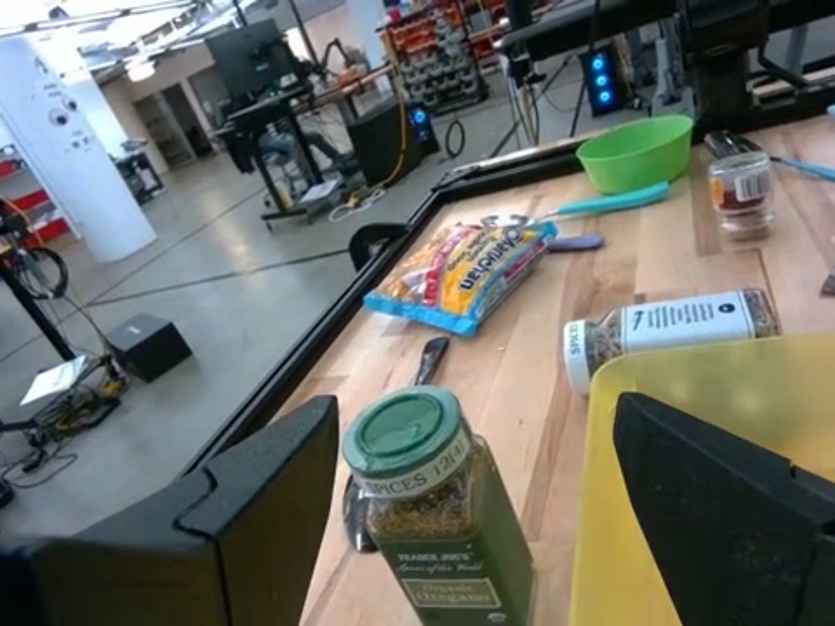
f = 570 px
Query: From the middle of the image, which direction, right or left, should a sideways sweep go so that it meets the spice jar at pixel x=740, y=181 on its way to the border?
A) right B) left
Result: A)
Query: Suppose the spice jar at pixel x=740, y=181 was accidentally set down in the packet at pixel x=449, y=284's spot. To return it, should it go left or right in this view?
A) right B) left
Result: A)
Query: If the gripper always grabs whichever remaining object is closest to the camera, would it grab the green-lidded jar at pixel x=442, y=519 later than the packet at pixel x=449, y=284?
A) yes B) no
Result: B)
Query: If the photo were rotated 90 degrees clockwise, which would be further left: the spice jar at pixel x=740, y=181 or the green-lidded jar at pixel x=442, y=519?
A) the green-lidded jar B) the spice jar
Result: A)
